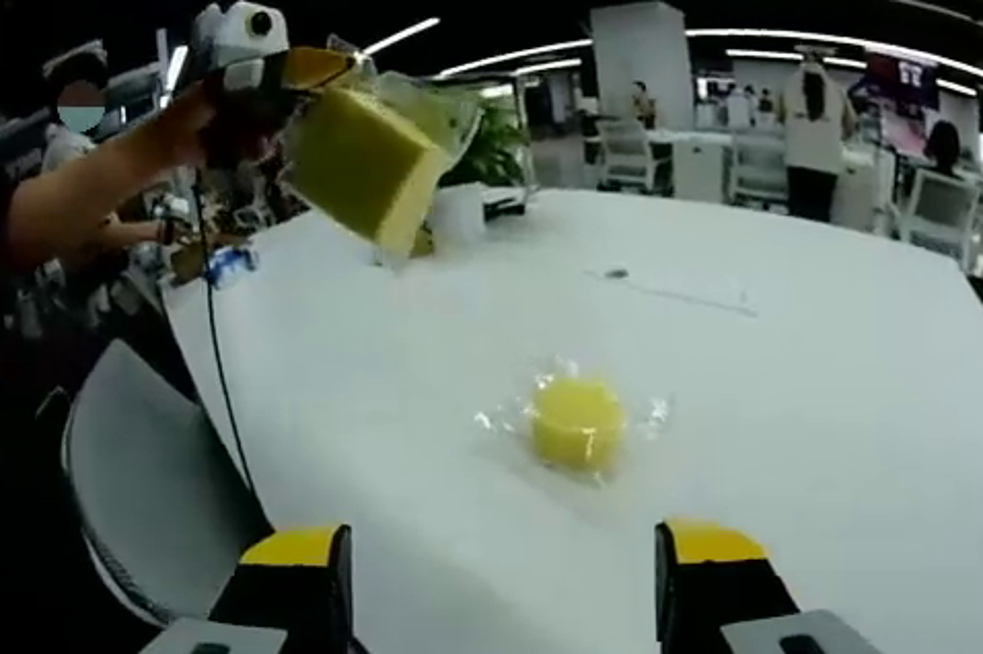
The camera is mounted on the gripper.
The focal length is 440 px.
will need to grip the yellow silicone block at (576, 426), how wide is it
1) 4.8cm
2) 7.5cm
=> 2
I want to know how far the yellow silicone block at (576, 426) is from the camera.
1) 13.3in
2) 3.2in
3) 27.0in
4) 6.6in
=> 1
